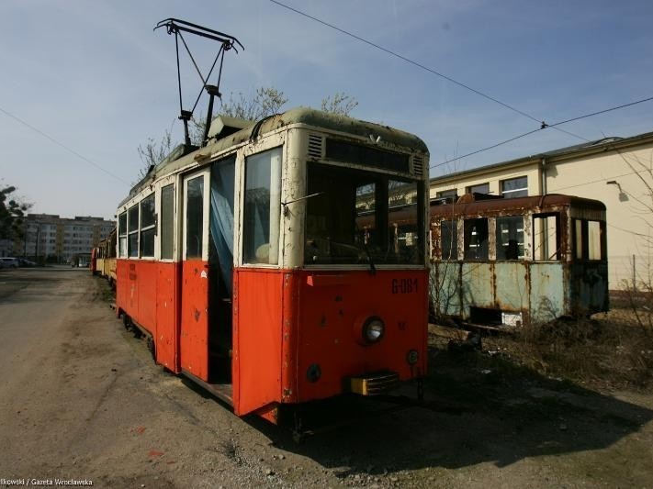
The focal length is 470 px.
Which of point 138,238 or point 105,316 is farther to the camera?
point 105,316

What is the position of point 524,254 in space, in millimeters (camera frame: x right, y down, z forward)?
(3691, 187, 8798)

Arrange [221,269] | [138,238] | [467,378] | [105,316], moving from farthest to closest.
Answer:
1. [105,316]
2. [138,238]
3. [467,378]
4. [221,269]

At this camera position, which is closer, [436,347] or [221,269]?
[221,269]

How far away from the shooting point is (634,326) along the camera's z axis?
290 inches

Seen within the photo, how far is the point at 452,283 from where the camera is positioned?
977cm

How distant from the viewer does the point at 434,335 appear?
28.4ft

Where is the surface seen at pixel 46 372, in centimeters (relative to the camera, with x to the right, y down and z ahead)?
(-395, 180, 659)

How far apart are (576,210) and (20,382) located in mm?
9066

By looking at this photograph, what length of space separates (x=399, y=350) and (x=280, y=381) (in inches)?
47.1

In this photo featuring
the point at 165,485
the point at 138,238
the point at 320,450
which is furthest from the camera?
the point at 138,238

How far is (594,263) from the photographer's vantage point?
8592mm

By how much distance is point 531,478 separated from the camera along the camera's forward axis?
3599 mm

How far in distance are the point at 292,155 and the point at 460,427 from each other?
3116 millimetres

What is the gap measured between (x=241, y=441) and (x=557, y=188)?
17.4m

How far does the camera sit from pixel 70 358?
7.50m

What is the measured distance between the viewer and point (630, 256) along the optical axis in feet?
51.9

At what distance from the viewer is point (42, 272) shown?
43715 mm

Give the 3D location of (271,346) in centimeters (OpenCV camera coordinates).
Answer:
(-43, 79, 366)

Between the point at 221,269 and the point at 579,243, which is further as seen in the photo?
the point at 579,243

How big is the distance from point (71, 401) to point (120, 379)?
0.99m

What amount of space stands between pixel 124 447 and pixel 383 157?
3.41 metres

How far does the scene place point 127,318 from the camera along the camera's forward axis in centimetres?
959
